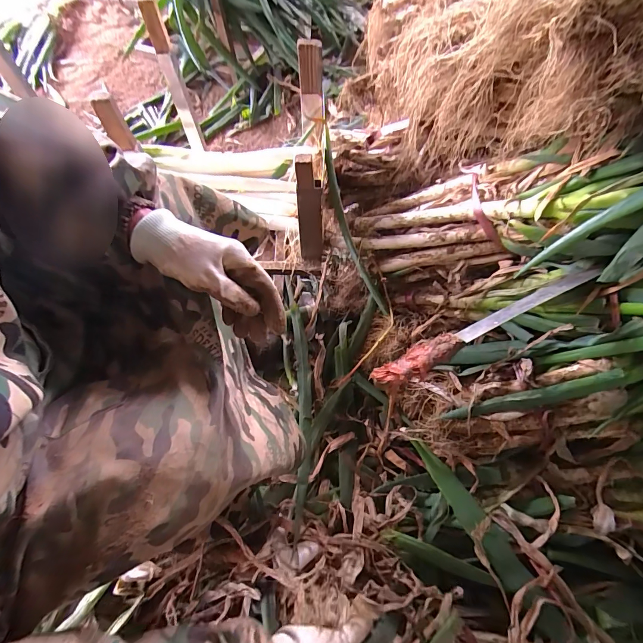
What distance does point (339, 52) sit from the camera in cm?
130.1

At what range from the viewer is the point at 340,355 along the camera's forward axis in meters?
0.735

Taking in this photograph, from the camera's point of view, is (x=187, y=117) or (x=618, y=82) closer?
(x=618, y=82)

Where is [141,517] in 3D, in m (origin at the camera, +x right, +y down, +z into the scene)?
(-0.147, 0.162, 0.295)

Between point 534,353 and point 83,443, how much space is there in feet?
1.942

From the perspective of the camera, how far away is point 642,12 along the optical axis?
1.121 ft

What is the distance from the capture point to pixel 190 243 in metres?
0.333

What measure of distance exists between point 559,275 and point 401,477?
0.403 m

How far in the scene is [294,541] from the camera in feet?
1.859

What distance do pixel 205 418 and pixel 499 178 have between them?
1.680 ft

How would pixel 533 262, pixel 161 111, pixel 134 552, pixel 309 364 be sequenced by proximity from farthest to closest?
1. pixel 161 111
2. pixel 309 364
3. pixel 533 262
4. pixel 134 552

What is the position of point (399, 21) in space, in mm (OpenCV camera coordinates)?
(153, -584, 741)

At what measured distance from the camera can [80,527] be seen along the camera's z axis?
0.961 ft

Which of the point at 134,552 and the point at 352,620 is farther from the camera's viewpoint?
the point at 352,620

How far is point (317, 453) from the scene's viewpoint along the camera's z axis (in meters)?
0.663

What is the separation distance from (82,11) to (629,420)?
6.942ft

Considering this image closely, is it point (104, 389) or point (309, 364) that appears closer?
point (104, 389)

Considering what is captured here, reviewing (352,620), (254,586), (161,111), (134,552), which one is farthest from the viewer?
(161,111)

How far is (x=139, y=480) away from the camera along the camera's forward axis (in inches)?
11.66

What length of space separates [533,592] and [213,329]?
56.2 cm

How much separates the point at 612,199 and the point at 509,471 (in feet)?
1.394

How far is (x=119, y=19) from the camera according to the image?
145.8 centimetres

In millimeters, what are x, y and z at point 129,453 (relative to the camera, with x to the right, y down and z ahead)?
(-160, 111, 301)
